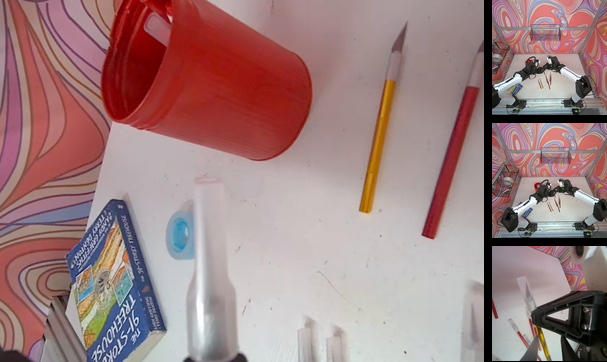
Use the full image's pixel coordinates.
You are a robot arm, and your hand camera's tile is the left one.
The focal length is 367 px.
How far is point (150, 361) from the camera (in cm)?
44.4
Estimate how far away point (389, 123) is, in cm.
27.5
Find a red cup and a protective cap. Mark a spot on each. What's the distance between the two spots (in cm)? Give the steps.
Red cup: pixel (212, 78), depth ≈ 25.5 cm
Protective cap: pixel (209, 282), depth ≈ 9.8 cm
Gap across the image ≈ 8.6 cm
Depth gap = 25.5 - 9.8 = 15.7 cm
Distance = sqrt(gap across the image^2 + depth gap^2) = sqrt(8.6^2 + 15.7^2) = 17.9 cm
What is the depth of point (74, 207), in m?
0.675
